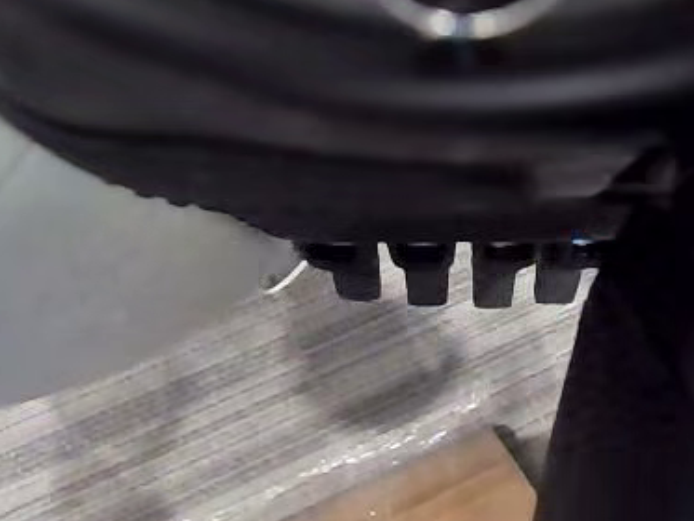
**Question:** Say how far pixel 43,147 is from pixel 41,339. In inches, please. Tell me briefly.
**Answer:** roughly 2.2 in

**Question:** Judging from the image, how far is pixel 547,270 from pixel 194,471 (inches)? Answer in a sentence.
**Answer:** They're about 26.0 in apart.

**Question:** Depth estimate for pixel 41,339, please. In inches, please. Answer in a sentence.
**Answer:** Its depth is about 5.0 in.

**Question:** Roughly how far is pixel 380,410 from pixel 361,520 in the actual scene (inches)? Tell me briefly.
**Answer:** 5.5 in or so.

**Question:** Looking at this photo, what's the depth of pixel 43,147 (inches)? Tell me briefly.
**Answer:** 3.4 in.

